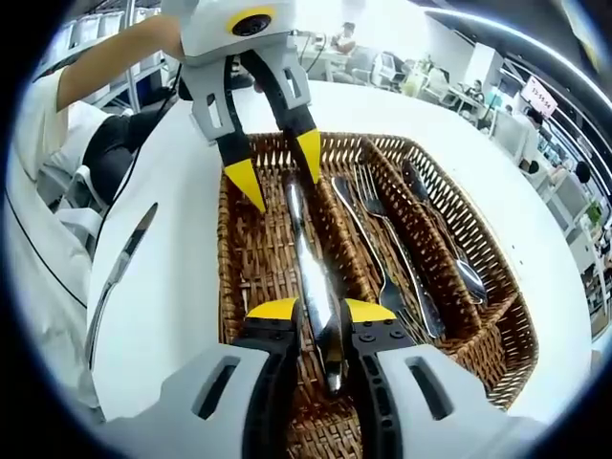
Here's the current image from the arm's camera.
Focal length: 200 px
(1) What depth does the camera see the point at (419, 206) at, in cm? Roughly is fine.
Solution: approximately 17 centimeters
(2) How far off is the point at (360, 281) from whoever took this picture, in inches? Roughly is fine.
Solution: approximately 5 inches
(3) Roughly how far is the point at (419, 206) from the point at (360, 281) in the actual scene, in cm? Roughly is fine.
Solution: approximately 10 centimeters
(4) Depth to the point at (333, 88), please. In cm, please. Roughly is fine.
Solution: approximately 54 centimeters
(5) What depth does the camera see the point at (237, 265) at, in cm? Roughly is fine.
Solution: approximately 15 centimeters
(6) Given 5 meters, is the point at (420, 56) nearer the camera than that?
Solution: yes
